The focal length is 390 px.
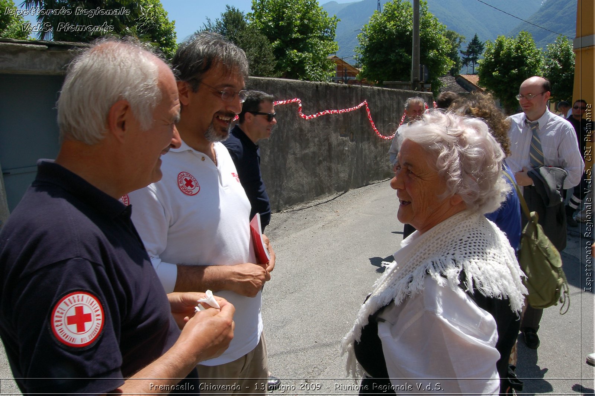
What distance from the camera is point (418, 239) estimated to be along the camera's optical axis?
1566 mm

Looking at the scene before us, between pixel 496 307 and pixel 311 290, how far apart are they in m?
3.19

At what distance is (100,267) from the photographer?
2.98 feet

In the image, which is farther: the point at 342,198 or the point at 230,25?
the point at 230,25

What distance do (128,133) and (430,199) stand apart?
1143 millimetres

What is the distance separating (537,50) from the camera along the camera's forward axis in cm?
2808

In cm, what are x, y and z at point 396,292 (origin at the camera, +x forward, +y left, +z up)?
(143, -36, -34)

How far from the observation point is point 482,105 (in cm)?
253

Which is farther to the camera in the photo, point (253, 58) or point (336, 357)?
point (253, 58)

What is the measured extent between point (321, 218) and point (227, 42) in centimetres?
544

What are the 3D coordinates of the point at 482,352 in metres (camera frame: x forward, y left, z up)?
(1.25, -0.59, -0.49)

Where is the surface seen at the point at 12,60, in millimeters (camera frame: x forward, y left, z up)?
(4480, 3260, 1573)

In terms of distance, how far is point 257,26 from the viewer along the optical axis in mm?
30484

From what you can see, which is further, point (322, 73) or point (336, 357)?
point (322, 73)

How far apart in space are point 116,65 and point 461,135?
1.27 meters

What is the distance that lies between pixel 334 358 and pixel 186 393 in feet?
7.21

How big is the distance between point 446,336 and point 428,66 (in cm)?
2964

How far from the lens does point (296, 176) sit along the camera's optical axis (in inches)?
294

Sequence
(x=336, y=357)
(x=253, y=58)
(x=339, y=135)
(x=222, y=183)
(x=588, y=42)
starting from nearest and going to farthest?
(x=222, y=183)
(x=336, y=357)
(x=339, y=135)
(x=588, y=42)
(x=253, y=58)

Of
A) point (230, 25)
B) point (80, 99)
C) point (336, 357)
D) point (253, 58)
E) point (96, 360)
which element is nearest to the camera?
point (96, 360)

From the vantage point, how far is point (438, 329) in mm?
1249

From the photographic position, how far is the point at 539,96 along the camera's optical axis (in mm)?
3723

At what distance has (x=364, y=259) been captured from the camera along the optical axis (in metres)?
5.33
